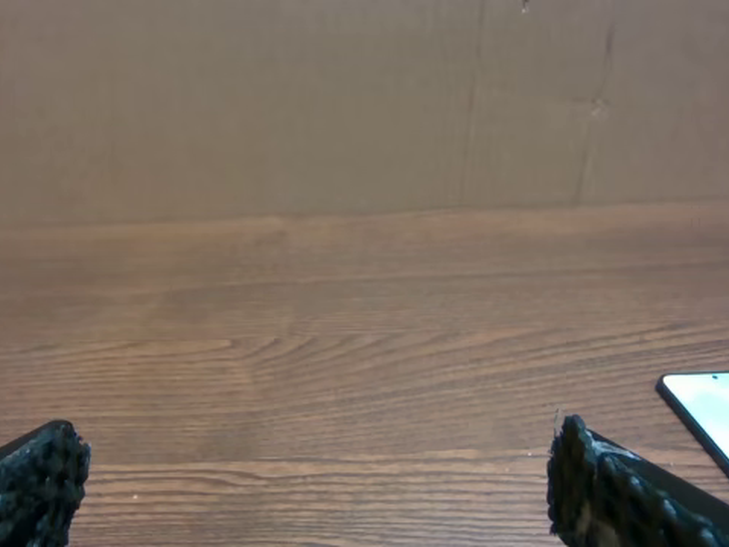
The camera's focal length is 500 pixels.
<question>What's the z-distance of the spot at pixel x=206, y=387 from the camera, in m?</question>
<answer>0.352m.</answer>
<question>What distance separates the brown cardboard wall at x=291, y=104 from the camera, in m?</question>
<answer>Roughly 0.564m from the viewpoint.</answer>
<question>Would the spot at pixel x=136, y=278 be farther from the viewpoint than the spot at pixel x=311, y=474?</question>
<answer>yes</answer>
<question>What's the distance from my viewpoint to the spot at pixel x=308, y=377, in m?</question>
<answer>Roughly 0.363m.</answer>
